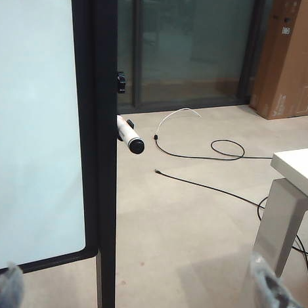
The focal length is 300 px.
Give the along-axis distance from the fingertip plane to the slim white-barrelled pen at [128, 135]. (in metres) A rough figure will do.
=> 0.20 m
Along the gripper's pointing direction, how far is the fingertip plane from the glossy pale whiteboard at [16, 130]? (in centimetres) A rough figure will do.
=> 19 cm
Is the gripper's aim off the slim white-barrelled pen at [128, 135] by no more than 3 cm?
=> no
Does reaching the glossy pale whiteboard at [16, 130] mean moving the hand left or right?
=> left
